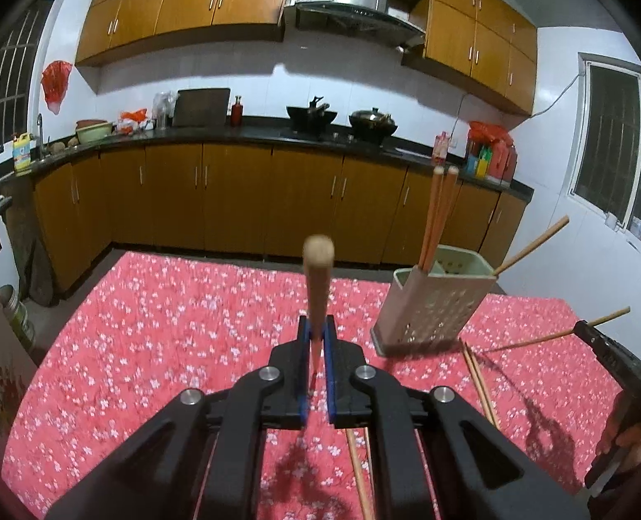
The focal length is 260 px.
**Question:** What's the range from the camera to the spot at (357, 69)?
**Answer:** Approximately 57 inches

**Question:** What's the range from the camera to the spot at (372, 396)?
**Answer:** Approximately 3 inches

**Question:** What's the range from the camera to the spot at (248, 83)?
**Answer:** Approximately 57 inches

